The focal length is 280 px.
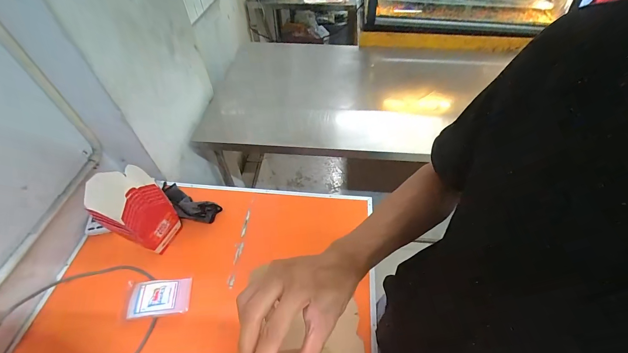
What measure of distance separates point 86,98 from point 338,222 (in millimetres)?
701

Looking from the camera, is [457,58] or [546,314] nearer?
[546,314]

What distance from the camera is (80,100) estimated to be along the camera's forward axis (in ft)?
2.093

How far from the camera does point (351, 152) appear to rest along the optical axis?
93.7 cm

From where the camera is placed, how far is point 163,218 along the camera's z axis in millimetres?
665

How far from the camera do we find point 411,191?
41.6 centimetres

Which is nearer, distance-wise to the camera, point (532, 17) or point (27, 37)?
point (27, 37)

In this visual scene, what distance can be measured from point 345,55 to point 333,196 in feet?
2.533

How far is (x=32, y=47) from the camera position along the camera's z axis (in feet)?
1.745

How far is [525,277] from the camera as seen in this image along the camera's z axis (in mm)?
365

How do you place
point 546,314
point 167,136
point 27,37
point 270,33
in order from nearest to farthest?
point 546,314, point 27,37, point 167,136, point 270,33

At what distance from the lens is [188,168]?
94.5cm

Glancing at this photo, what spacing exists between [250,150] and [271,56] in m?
0.481

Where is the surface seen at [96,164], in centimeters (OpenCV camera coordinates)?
(-56.6, -3.1, 72.9)

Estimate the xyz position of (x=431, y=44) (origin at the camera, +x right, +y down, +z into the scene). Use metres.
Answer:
(0.552, -0.619, 1.318)

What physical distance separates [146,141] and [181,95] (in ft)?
0.802

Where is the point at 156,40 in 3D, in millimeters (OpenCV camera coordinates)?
(-447, -384, 793)

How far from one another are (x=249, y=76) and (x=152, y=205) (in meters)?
0.701

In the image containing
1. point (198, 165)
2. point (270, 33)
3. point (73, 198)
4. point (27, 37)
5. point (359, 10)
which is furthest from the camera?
point (270, 33)

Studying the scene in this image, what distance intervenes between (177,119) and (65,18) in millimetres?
409

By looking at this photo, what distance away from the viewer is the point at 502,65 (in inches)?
50.43

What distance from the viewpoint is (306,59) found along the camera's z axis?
120.6 cm

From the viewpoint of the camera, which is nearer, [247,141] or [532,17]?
[247,141]
